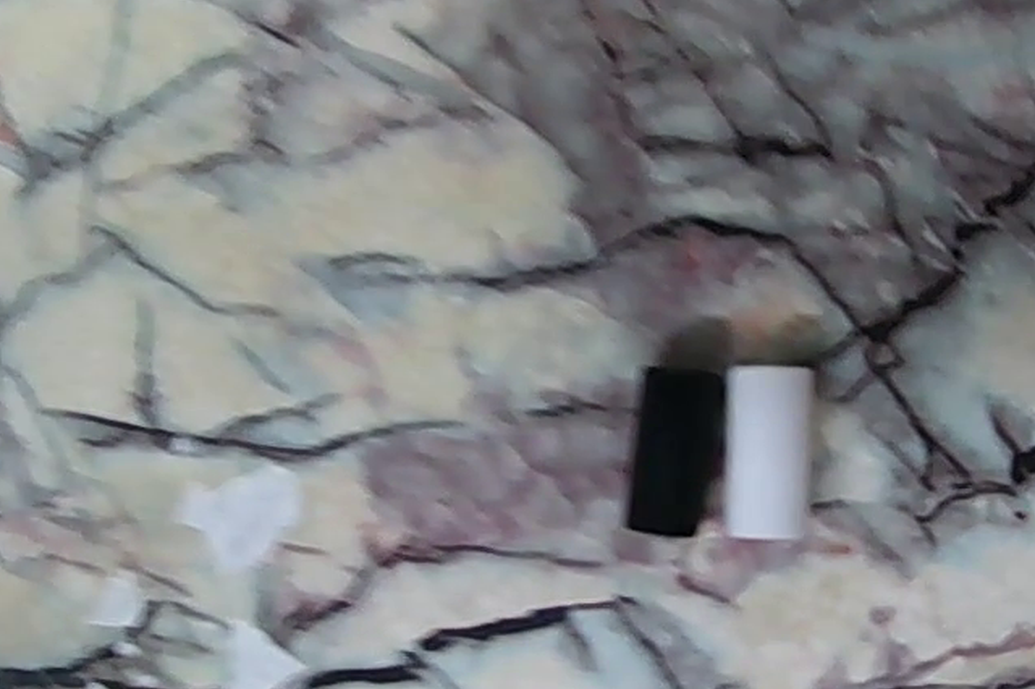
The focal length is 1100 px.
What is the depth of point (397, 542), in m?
0.229
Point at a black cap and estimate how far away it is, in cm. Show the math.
Location: (671, 447)
Edge pixels: (669, 536), (688, 364)
Size in the image = sqrt((688 - 669)^2 + (536 - 364)^2) = 173 px
Actual size: about 3.2 cm
Distance from the camera = focal length * actual size / size in the image = 1100 * 3.2 / 173 = 20.3 cm
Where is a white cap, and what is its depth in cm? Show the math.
Location: (768, 447)
Edge pixels: (763, 540), (770, 364)
Size in the image = sqrt((770 - 763)^2 + (540 - 364)^2) = 176 px
Actual size: about 3.2 cm
Distance from the camera = focal length * actual size / size in the image = 1100 * 3.2 / 176 = 20.0 cm
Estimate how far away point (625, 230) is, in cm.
21.9
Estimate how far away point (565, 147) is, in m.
0.226
